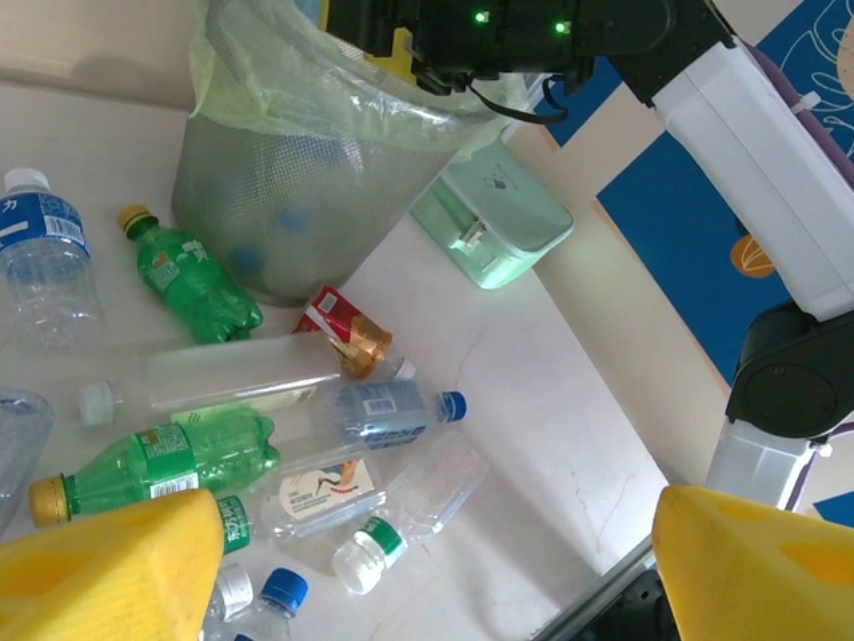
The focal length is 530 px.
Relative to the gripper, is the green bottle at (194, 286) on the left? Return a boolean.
true

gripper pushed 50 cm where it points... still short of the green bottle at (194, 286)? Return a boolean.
false

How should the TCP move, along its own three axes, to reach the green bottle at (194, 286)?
left by 20.9 cm; down by 10.0 cm; forward by 35.6 cm

